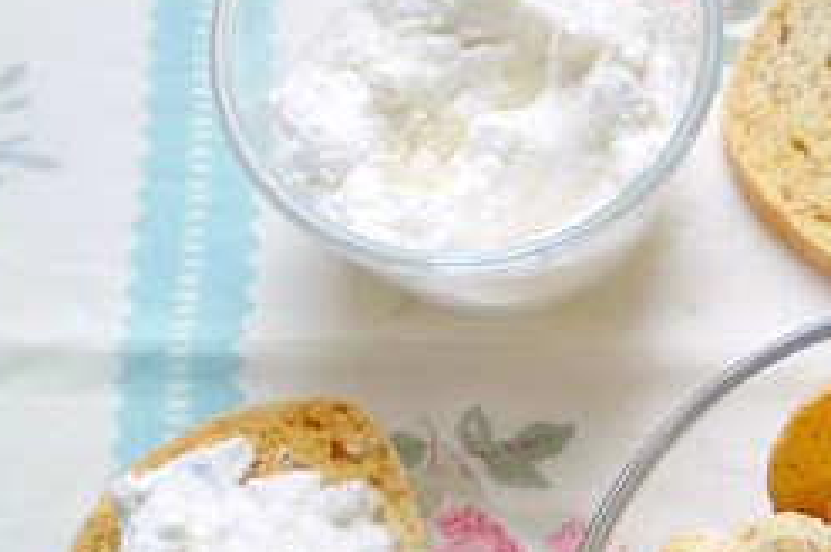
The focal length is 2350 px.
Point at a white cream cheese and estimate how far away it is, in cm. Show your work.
Location: (479, 99)
Edge pixels: (287, 139), (677, 55)
Size in pixels = √((677 − 287)² + (139 − 55)²) = 399 px
Actual size ≈ 7.9 cm
Distance = focal length × actual size ÷ size in pixels = 2350 × 7.9 ÷ 399 = 46.5 cm
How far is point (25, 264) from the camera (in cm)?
48.3
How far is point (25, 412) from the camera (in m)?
0.474
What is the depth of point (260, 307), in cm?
48.1
